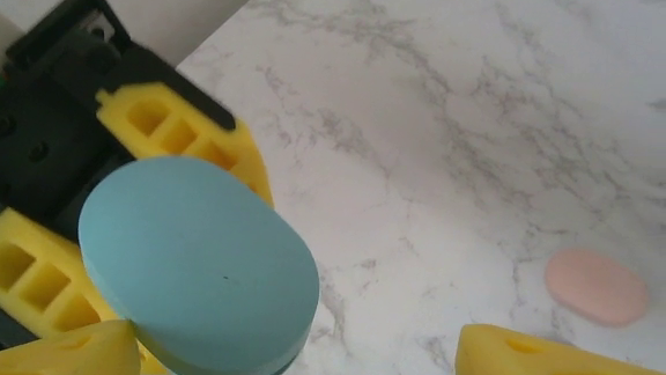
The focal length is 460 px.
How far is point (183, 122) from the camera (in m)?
0.13
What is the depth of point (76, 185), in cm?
15.6
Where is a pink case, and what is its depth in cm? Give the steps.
Location: (597, 285)
Endpoints: (582, 316), (611, 257)
Size in pixels = sqrt((611 - 582)**2 + (316 - 257)**2) = 66 px
Physical size ~ 4.8 cm
Distance = focal length * physical size / size in pixels = 460 * 4.8 / 66 = 33.5 cm
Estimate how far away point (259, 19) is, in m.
0.69
